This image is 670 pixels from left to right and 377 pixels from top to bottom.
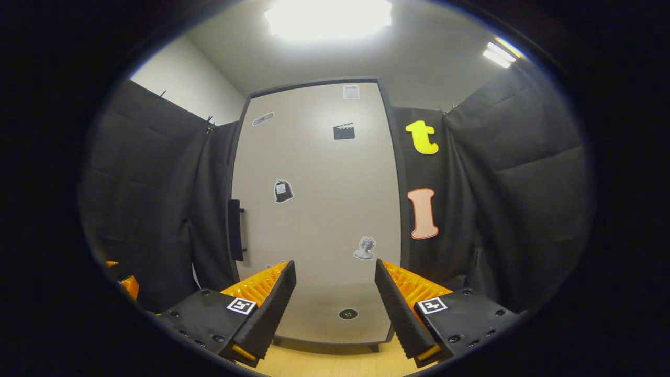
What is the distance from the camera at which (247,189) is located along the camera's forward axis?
31.7 centimetres

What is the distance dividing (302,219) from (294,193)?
0.06m

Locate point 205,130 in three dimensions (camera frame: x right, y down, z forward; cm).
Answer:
(-94.3, -50.4, 85.8)

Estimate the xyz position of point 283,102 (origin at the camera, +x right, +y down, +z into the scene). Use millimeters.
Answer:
(-125, -244, 338)

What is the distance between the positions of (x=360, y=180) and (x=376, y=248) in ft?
0.46

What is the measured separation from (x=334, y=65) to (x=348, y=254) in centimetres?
150.1

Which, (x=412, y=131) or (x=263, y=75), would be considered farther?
(x=263, y=75)

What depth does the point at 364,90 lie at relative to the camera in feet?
1.05

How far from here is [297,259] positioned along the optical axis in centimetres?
28.8

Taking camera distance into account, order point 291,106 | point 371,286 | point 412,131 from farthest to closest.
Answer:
1. point 412,131
2. point 291,106
3. point 371,286

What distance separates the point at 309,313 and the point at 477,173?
2.957ft

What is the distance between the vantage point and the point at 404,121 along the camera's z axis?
90.6 centimetres

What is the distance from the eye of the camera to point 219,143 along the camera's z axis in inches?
33.53

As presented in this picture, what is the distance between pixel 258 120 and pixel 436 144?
924 millimetres

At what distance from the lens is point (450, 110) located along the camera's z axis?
78.0 cm

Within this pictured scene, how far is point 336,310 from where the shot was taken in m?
0.27

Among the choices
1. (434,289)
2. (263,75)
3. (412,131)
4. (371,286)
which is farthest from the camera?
(263,75)

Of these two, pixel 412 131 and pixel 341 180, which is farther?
pixel 412 131

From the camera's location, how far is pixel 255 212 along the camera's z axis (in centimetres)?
30.9

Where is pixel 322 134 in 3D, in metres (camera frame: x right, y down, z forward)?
(-0.027, -0.128, 0.312)

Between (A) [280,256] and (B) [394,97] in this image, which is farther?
(B) [394,97]

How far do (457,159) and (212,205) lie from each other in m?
1.46

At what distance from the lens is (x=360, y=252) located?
0.910ft
